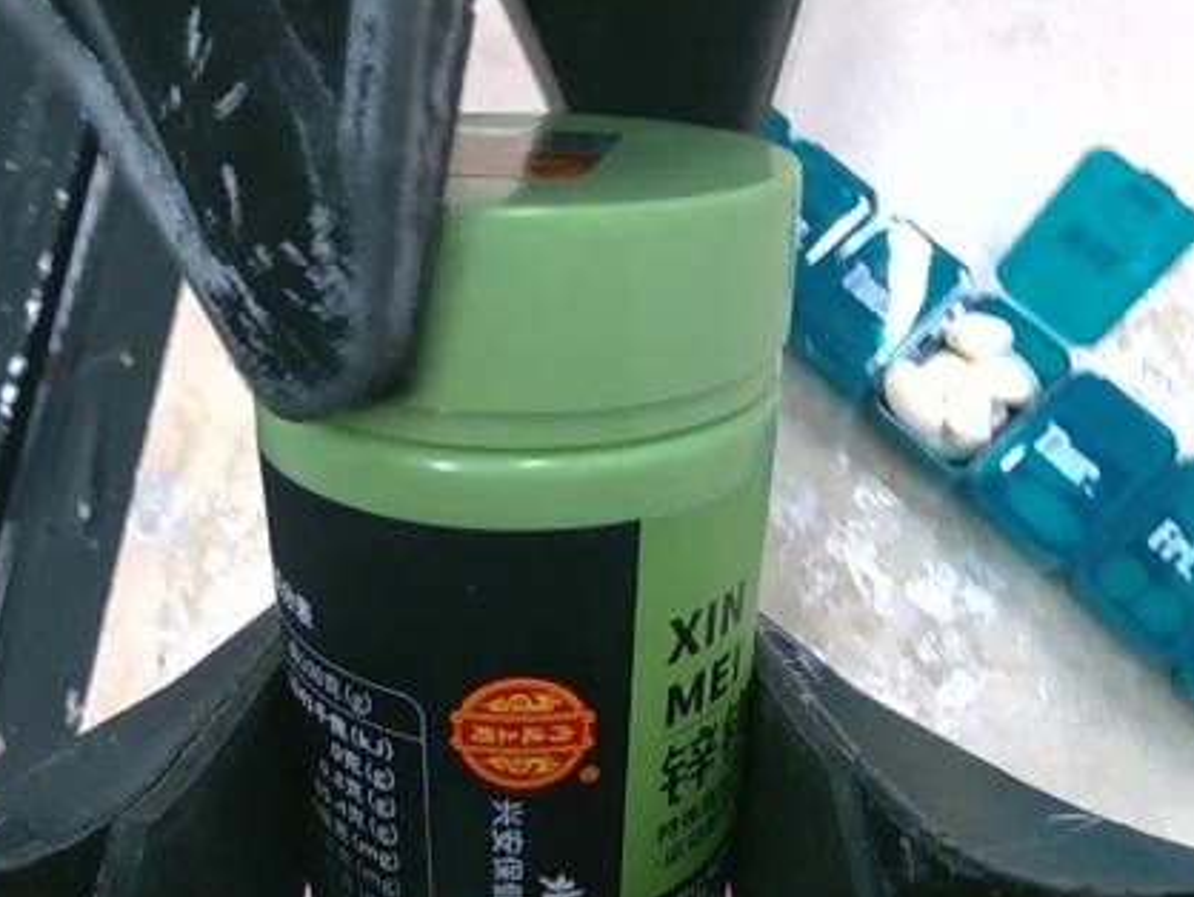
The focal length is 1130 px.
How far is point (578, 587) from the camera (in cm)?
9.1
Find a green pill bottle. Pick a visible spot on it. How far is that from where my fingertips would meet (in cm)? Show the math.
Where the fingertips would meet: at (520, 624), depth ≈ 14.9 cm
Green pill bottle: at (518, 549), depth ≈ 8.8 cm
Ahead = object depth − fingertip depth = 8.8 − 14.9 = -6.1 cm
Right of the fingertips ≈ 0.0 cm
Down from the fingertips ≈ -1.3 cm
Total distance = √(ahead² + right² + down²) = √((-6.1)² + 0.0² + (-1.3)²) = 6.2 cm
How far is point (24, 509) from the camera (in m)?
0.31
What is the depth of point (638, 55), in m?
0.12
